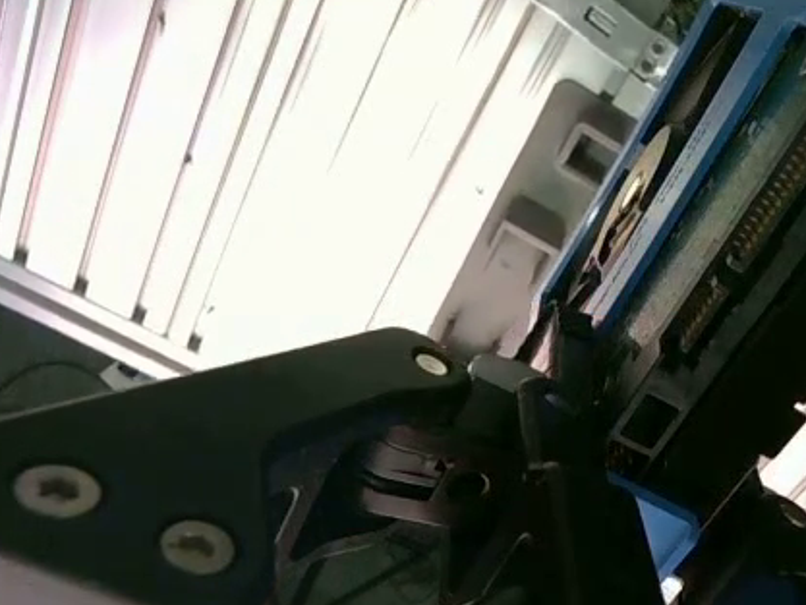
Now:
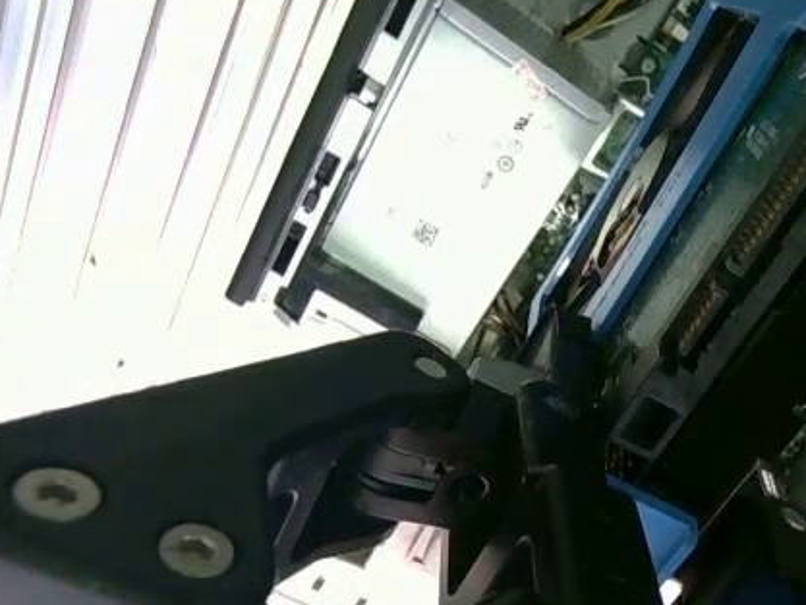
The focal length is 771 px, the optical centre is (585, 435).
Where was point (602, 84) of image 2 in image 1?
out of view
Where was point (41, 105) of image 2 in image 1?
out of view
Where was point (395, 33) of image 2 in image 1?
out of view
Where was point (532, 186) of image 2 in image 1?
out of view
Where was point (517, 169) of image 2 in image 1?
out of view
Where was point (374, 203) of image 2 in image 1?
out of view
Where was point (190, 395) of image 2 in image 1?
on the gripper
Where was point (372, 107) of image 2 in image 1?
out of view
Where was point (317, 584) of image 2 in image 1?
hidden
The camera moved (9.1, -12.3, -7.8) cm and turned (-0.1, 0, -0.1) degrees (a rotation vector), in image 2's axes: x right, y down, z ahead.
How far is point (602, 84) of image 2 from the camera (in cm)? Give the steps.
In image 1: out of view, so can't triangulate
Depth: about 35.8 cm
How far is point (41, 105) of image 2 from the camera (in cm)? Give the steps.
In image 1: out of view, so can't triangulate
Depth: about 46.1 cm
